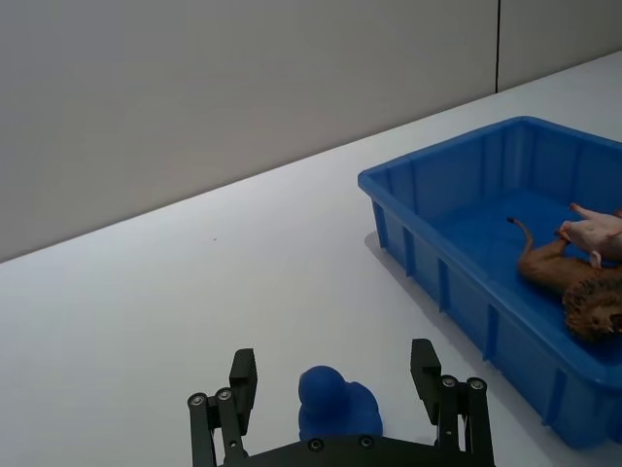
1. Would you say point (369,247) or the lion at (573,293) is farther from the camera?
point (369,247)
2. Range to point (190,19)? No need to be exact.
444 millimeters
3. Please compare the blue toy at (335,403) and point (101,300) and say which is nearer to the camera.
the blue toy at (335,403)
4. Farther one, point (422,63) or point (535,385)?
point (422,63)
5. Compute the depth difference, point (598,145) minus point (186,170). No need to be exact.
-229 millimeters
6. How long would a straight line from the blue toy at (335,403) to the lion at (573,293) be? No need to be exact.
158 millimeters
